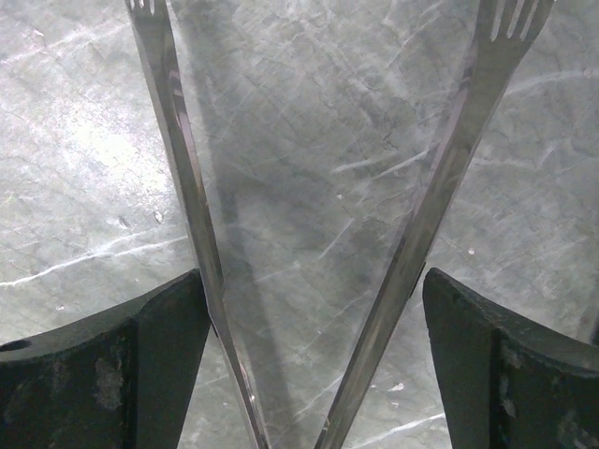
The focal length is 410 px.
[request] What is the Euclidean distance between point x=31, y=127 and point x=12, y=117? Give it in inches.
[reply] 0.2
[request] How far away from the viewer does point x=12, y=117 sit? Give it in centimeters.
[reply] 13.4
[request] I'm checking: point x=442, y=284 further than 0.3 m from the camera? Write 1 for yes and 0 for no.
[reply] 0
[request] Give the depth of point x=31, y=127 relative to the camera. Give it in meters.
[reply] 0.135
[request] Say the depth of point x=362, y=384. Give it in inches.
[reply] 7.0
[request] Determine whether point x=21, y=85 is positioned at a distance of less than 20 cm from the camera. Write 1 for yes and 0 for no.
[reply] 1
